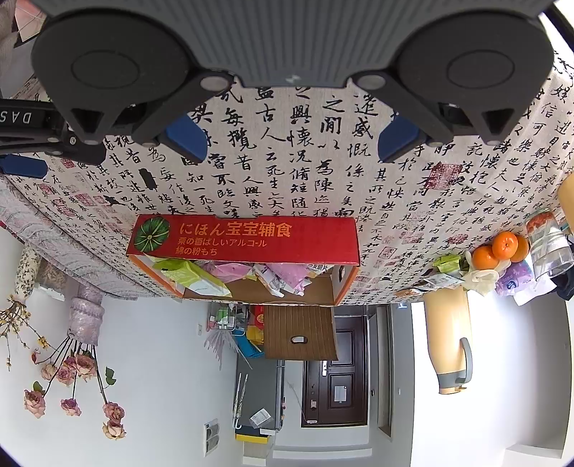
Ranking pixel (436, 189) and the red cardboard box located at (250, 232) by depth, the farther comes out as the red cardboard box located at (250, 232).
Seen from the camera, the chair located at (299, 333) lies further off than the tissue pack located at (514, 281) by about 2.9 ft.
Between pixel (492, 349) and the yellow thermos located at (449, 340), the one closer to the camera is the yellow thermos located at (449, 340).
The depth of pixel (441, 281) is 1.6 ft.
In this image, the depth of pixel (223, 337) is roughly 8.2 ft.
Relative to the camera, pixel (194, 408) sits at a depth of 5.4 ft.
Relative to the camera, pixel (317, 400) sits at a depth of 13.1 ft.
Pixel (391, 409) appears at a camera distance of 9.3 ft.
